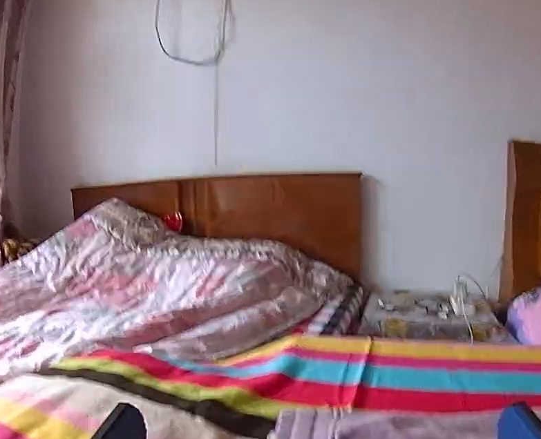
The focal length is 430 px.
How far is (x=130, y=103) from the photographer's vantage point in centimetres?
204.9

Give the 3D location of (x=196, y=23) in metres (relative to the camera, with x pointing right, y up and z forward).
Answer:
(-0.378, 0.966, 1.916)

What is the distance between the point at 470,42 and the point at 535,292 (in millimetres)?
1068

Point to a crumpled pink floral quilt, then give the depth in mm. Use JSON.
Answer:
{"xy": [48, 317], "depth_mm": 1253}

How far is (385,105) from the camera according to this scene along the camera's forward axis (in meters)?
1.70

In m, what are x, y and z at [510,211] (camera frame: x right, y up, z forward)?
(0.938, 0.059, 1.502)

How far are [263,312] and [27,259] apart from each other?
107.1 centimetres

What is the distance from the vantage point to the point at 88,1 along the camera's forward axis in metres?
2.09

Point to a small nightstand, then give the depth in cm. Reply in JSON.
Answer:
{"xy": [421, 317], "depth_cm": 137.9}

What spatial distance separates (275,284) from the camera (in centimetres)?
149.3

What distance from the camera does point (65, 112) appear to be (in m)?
2.17

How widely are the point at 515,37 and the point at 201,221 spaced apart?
1625 millimetres

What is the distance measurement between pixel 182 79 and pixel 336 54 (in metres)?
0.73

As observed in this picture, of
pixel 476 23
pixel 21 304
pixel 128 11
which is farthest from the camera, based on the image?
pixel 128 11

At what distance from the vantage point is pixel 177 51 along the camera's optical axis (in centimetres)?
195.2

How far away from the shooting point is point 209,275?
1515 millimetres

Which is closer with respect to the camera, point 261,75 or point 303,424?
point 303,424

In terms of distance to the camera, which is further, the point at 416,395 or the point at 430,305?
the point at 430,305

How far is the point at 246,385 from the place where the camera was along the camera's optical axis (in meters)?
0.54
